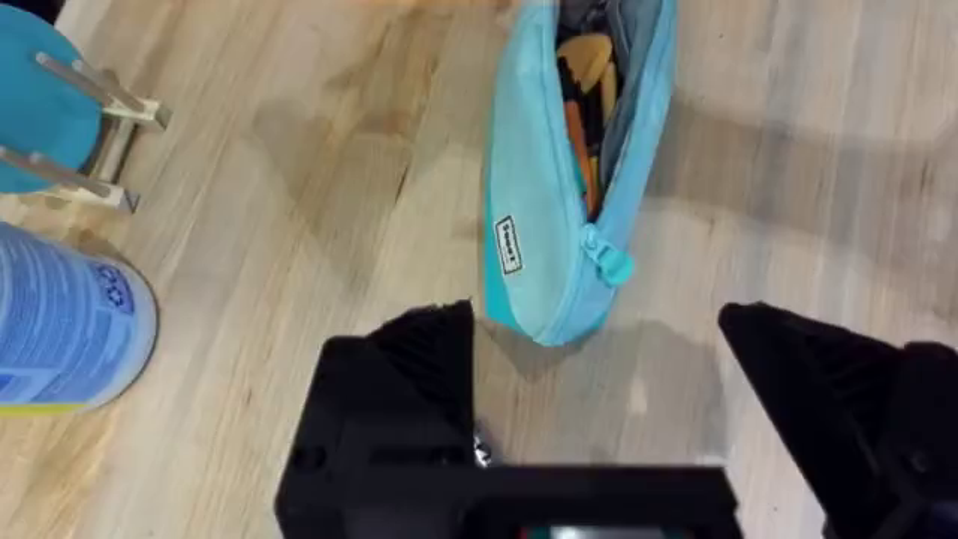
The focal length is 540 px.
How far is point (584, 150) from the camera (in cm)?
34.4
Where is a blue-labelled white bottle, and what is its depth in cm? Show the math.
Position in the image: (78, 306)
Opposite edges: (78, 253), (78, 409)
Size in the image = 409 - 253 = 156 px
Physical size ≈ 9.7 cm
Distance from the camera = focal length · physical size / size in the image = 540 · 9.7 / 156 = 33.6 cm
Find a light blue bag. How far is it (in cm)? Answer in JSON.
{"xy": [557, 262], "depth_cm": 28.3}
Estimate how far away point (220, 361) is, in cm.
36.6
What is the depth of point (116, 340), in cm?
33.4
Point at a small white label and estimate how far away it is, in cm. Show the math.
Position in the image: (506, 240)
Opposite edges: (503, 218), (513, 271)
Size in the image = √((513 - 503)² + (271 - 218)²) = 54 px
Physical size ≈ 3.2 cm
Distance from the camera = focal length · physical size / size in the image = 540 · 3.2 / 54 = 32.0 cm
